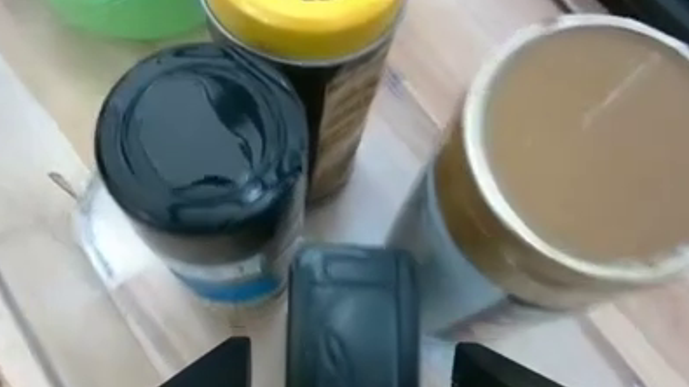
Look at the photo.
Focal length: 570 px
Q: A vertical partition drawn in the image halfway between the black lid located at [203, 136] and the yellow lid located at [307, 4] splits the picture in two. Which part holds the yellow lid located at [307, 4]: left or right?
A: Right
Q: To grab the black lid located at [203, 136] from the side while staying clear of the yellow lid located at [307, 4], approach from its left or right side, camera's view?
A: Left
